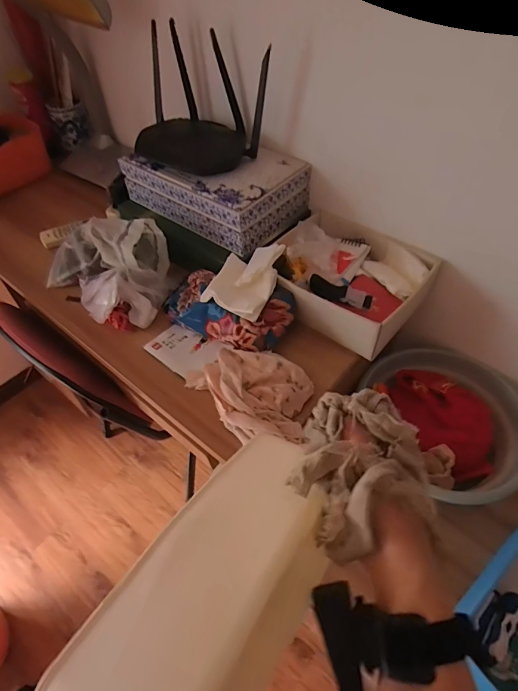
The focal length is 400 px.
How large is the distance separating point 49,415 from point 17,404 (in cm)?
16.1

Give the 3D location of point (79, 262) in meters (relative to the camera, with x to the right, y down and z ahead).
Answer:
(-0.351, -0.162, 0.783)

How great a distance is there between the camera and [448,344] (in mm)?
824

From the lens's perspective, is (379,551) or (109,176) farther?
(109,176)

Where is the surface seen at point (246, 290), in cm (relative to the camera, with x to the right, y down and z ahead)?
(-2.2, -9.5, 69.2)

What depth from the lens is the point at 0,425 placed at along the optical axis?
4.900ft

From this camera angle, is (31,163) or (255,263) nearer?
(255,263)

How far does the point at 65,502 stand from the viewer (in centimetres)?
132.5

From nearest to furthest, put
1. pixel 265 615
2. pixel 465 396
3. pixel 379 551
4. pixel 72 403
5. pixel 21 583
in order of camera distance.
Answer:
pixel 265 615, pixel 379 551, pixel 465 396, pixel 21 583, pixel 72 403

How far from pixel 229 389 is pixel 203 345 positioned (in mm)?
139

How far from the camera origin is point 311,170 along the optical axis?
784 millimetres

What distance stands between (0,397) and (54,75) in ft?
3.73

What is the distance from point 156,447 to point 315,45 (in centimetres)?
130.3

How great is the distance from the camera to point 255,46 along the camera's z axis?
70.2 centimetres

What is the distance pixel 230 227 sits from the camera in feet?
2.36

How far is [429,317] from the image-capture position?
32.41 inches

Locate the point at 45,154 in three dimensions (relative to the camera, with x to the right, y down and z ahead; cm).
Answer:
(-60.1, -53.7, 112.2)

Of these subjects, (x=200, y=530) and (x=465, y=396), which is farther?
(x=465, y=396)

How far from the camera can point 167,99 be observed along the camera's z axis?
0.82 m

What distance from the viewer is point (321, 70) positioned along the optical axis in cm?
67.5

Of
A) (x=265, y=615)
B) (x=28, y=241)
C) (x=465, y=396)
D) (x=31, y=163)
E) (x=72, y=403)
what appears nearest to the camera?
(x=265, y=615)

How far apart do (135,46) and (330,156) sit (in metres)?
0.64

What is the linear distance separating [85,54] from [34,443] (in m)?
1.23
